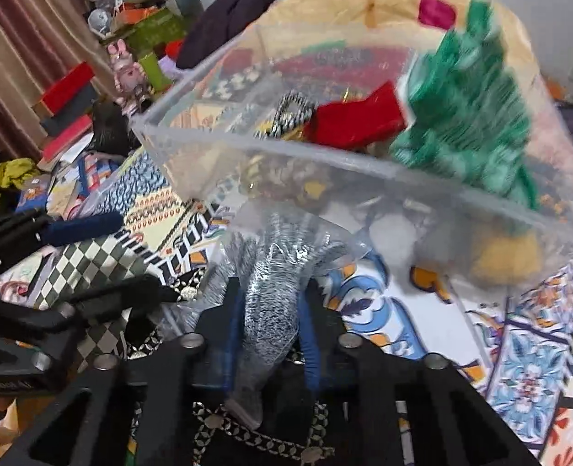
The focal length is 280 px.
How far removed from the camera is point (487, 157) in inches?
3.50

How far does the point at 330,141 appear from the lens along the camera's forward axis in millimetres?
147

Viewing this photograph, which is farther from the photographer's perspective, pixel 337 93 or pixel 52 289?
pixel 337 93

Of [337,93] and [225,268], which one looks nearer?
[225,268]

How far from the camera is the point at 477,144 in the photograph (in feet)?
0.283

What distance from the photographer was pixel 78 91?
31.76 inches

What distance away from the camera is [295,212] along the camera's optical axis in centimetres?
13.8

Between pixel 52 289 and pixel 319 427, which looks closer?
pixel 319 427

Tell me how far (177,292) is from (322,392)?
12.0cm

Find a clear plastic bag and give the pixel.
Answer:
(275,295)

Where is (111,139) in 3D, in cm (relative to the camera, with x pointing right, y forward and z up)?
(-45.2, 60.3, 24.0)

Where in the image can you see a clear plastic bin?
(366, 172)

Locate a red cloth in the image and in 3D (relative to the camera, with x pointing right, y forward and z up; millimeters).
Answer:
[357,121], at (40, 146, 61)

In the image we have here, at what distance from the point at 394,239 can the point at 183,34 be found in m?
1.757

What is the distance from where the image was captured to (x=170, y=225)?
0.199 m

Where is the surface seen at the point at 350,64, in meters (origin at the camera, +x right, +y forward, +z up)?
(0.077, 0.276, 0.190)

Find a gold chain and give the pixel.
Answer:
(257, 442)

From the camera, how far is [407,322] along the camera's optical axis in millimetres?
137

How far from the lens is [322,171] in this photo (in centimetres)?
11.5

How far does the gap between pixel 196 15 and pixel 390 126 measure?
1815 millimetres

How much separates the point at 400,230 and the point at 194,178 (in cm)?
12.6
